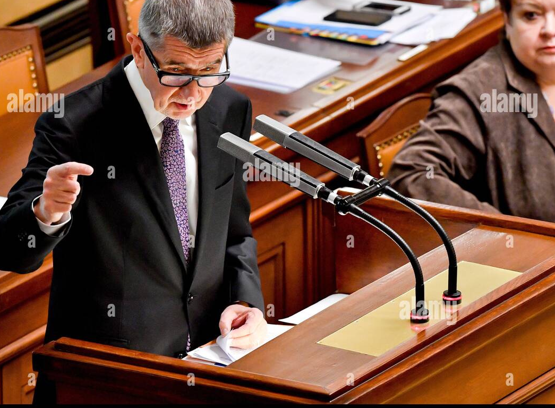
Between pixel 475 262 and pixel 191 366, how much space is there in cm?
106

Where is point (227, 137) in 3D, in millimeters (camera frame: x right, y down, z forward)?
(-89, -117, 4207)

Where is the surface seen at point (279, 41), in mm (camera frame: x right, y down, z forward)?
(6, -603, 8873)

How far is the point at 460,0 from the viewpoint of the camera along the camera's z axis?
30.9 feet

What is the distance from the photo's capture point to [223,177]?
4820mm

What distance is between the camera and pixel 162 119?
464 centimetres

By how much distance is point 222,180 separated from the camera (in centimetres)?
482

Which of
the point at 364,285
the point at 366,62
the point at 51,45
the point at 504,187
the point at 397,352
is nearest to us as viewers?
the point at 397,352

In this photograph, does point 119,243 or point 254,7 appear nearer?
point 119,243

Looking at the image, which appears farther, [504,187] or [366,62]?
[366,62]

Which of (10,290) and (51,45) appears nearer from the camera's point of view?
(10,290)

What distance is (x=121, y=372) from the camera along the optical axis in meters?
4.23

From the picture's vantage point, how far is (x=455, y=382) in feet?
14.4

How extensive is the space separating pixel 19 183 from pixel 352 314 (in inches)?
29.8

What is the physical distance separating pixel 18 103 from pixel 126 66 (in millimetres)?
3372

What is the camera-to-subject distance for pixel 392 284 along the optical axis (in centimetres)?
497

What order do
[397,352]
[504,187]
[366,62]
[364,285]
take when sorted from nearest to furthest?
1. [397,352]
2. [364,285]
3. [504,187]
4. [366,62]

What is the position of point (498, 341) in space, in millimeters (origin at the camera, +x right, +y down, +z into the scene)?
(417, 259, 4529)

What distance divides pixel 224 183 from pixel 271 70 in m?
3.54

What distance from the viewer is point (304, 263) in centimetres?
778

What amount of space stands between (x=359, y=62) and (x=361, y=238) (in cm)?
279

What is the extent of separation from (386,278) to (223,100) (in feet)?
1.78

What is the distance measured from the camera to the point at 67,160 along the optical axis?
442cm
